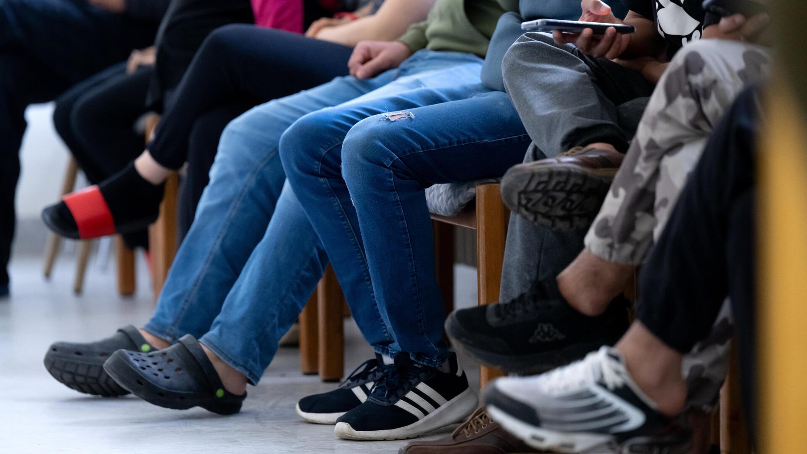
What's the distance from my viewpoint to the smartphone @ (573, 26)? Roughly 1.923 m.
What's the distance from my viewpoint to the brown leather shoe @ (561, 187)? Roughly 1.651 m.
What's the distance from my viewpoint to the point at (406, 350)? Roughly 2.098 m.
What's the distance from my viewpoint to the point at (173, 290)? Roughly 2.426 m.
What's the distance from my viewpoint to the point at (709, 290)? Roughly 1.465 m.
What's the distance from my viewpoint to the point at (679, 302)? Roughly 1.464 m.
